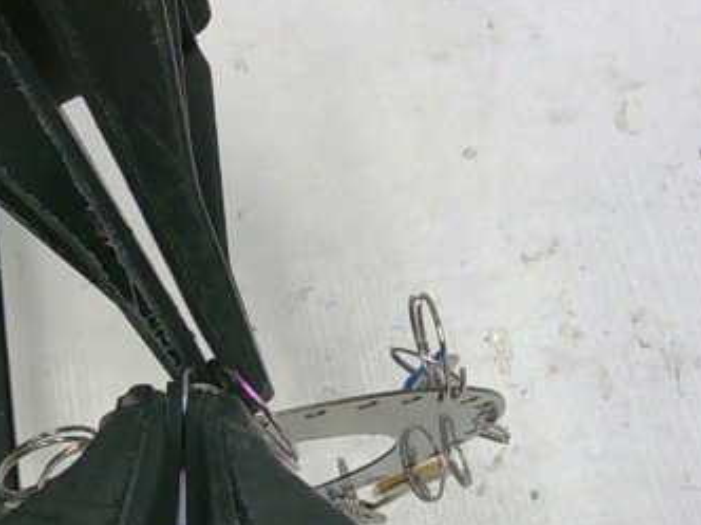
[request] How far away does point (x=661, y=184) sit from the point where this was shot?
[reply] 465 mm
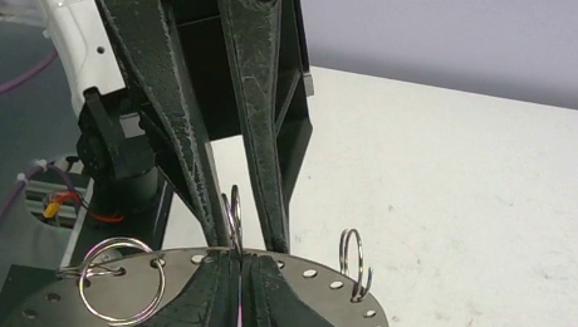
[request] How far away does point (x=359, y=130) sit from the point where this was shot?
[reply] 700 mm
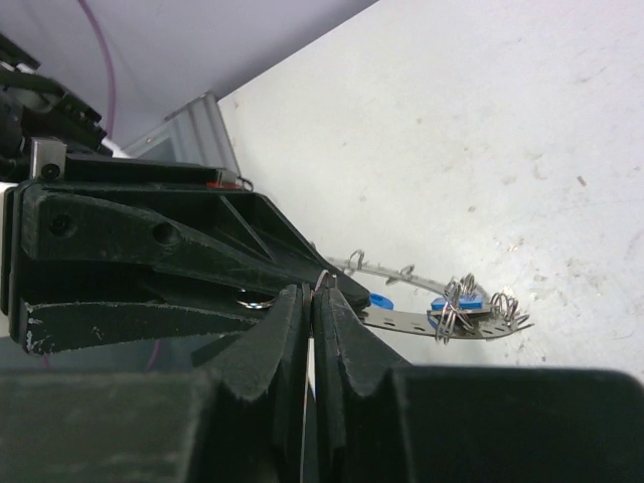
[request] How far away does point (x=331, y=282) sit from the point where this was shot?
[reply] 171 mm
